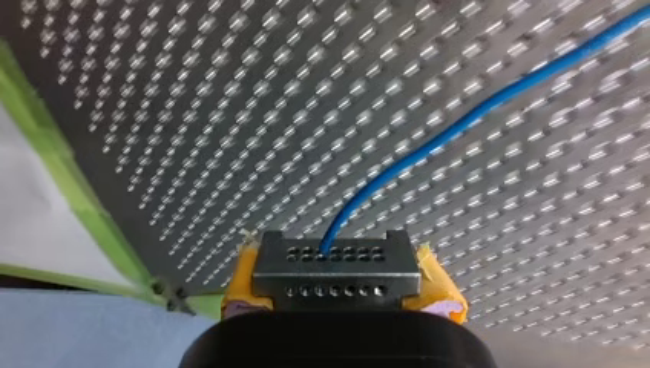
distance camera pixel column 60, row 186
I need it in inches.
It's about 16.4 inches away.
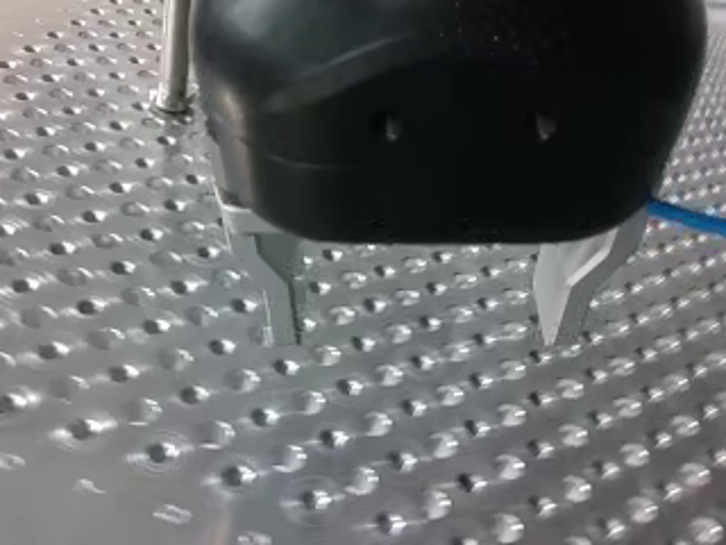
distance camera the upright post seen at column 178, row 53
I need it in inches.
It's about 11.4 inches away.
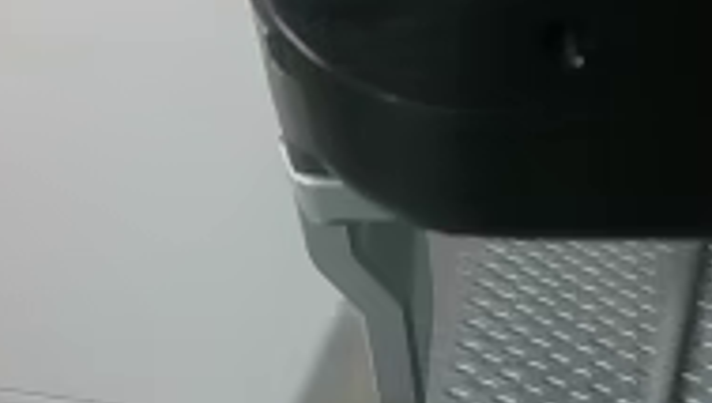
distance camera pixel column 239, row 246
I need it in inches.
It's about 55.9 inches away.
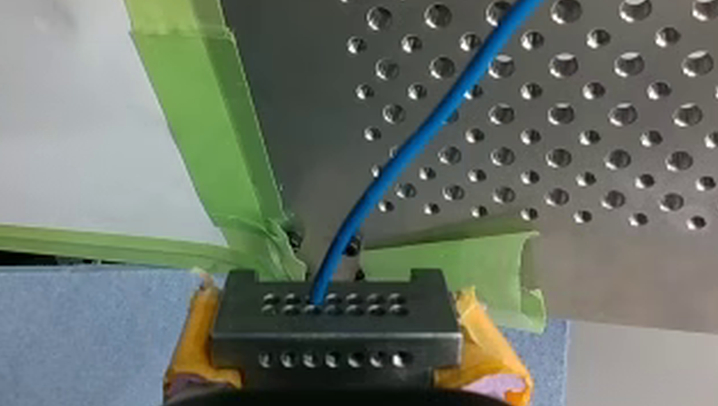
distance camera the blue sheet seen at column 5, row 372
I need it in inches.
It's about 18.2 inches away.
